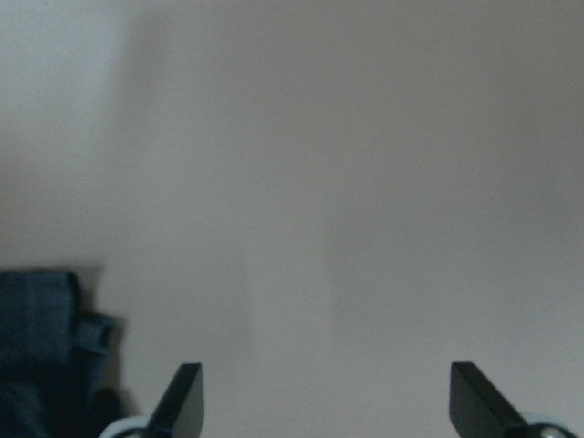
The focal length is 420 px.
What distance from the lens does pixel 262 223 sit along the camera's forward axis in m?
0.261

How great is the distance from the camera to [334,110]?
0.274 metres

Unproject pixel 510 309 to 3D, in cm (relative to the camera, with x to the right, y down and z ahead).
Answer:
(13.3, 5.7, 25.9)

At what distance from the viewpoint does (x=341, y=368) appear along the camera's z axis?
0.249m

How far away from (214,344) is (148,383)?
0.045 m

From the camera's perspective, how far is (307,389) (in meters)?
0.245

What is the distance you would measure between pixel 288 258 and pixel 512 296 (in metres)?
0.140

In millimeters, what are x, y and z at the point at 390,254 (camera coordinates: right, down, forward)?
(60, 23, 260)

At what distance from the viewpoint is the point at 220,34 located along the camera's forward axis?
11.22 inches

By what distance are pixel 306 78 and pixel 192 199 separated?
10.9 cm

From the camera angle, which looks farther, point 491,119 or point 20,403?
point 491,119

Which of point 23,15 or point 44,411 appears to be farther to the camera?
point 23,15

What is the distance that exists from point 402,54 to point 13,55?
0.271m

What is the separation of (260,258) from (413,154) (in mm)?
117

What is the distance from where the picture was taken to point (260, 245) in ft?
0.850

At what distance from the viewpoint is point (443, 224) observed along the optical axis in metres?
0.264

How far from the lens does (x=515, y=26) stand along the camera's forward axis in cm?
28.8

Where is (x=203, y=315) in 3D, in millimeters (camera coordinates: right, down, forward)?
(-53, 58, 251)

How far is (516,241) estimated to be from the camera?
26.5cm
